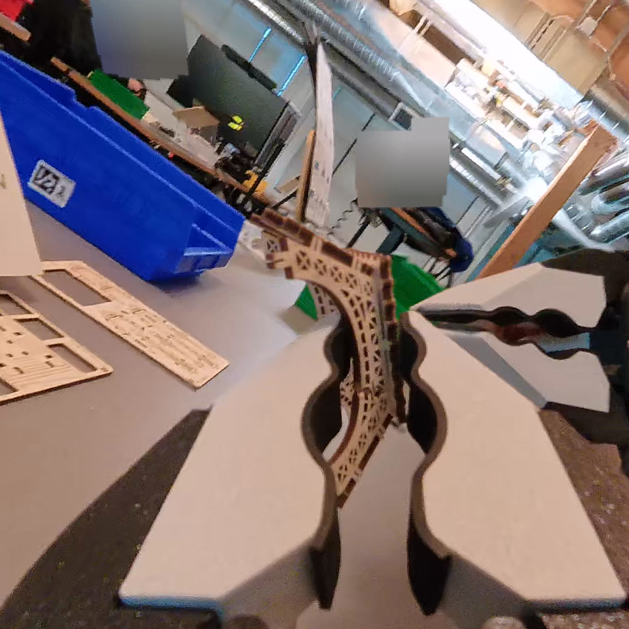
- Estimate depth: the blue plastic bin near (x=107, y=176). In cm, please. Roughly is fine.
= 55
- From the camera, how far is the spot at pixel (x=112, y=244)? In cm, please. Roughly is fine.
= 57
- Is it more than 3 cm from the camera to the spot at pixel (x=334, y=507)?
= Yes
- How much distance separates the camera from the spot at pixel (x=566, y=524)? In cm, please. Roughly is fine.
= 7
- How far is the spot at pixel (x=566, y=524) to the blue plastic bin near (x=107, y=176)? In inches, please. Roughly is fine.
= 22
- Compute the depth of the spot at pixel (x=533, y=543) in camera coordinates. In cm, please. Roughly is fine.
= 6
